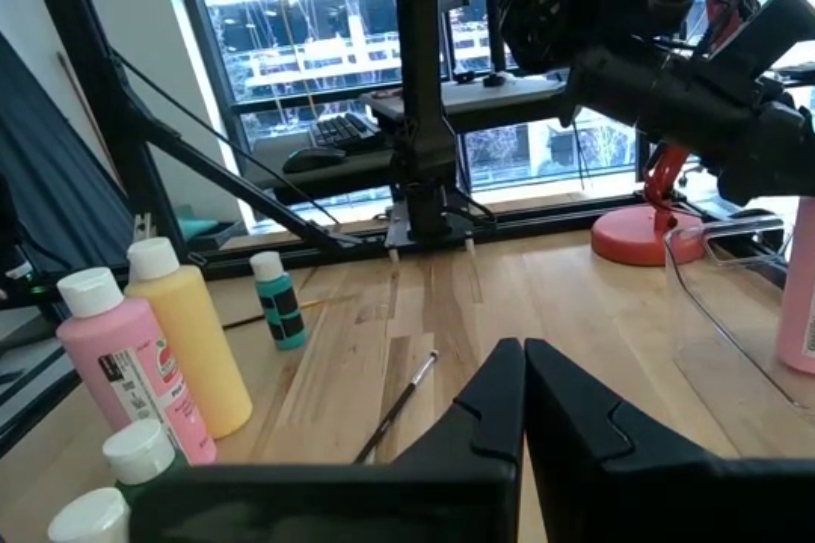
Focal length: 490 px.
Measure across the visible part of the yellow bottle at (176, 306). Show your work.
True size: about 16.4 cm
Edge pixels: (138, 241), (245, 421)
Size in pixels = sqrt((245 - 138)^2 + (421 - 241)^2) = 209 px
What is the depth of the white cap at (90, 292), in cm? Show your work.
True size: about 3.0 cm
Edge pixels: (80, 271), (101, 313)
Size in pixels = sqrt((101 - 80)^2 + (313 - 271)^2) = 47 px
Distance = focal length * true size / size in pixels = 490 * 3.0 / 47 = 31.3 cm
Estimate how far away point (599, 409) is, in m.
0.070
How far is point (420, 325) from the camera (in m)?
0.519
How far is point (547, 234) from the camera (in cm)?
71.0
